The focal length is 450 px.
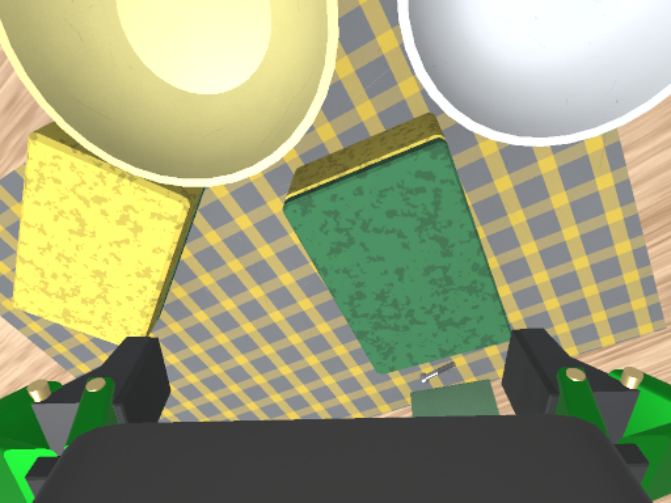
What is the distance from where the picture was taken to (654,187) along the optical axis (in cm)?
18.2

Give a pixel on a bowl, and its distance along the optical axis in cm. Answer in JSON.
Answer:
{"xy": [177, 79], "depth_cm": 16.6}

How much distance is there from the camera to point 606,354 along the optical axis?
0.762 feet

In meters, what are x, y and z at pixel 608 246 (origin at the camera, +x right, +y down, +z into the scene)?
(0.119, -0.002, 0.198)

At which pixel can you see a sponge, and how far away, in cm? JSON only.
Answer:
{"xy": [399, 246], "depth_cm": 16.3}

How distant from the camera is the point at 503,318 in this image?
7.02 inches

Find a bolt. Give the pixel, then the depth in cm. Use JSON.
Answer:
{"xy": [435, 372], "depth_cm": 24.1}

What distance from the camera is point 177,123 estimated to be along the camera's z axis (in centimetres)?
16.7

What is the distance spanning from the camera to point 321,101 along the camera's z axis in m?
0.139

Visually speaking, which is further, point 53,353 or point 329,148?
point 53,353

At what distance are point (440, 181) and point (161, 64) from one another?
0.108m

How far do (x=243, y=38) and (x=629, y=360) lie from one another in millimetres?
238

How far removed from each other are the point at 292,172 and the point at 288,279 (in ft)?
0.183

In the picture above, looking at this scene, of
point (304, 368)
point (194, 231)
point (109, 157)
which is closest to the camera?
point (109, 157)

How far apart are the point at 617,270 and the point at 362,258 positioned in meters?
0.123

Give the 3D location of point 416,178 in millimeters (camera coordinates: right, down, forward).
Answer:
(26, -24, 148)

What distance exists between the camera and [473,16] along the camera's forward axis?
0.489ft

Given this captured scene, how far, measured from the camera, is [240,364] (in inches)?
9.96

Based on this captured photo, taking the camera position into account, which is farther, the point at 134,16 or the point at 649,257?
the point at 649,257

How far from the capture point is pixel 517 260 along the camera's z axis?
20.4 centimetres
